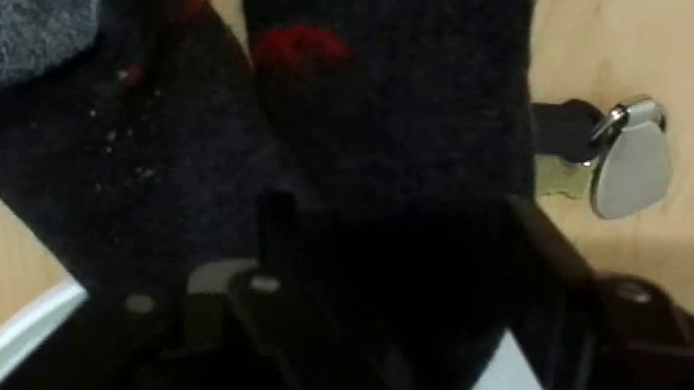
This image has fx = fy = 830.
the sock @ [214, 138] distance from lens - 19.7 cm
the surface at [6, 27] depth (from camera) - 18.9 cm
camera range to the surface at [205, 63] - 19.8 cm
